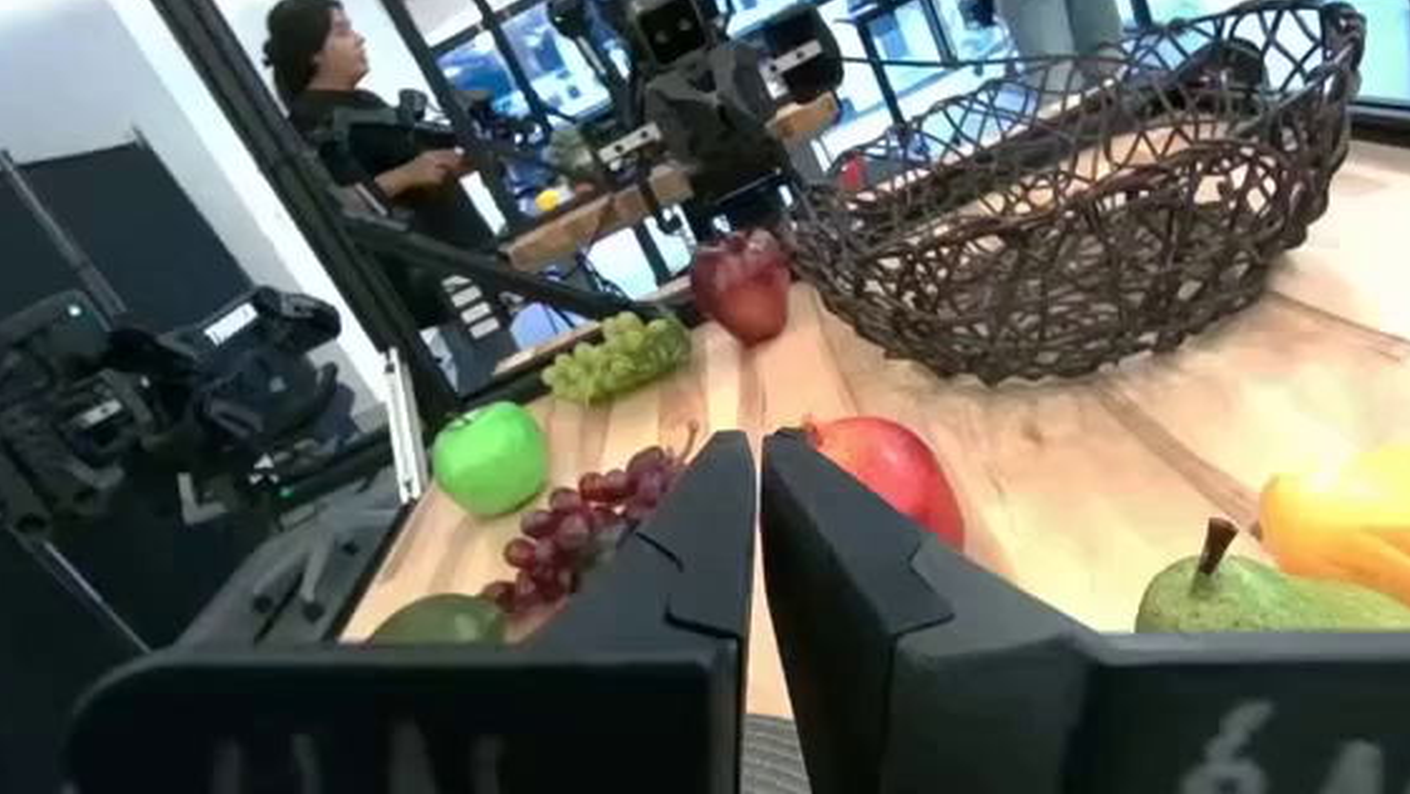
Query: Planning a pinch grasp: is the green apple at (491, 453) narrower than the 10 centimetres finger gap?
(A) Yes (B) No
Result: A
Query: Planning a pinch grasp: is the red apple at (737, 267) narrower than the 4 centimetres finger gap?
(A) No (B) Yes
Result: A
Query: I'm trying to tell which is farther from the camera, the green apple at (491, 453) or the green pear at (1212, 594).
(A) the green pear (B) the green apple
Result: B
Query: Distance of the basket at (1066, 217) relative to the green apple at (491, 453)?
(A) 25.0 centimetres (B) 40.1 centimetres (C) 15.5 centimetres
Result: B
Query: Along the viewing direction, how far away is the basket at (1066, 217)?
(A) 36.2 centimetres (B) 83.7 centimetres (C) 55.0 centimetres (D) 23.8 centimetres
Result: A
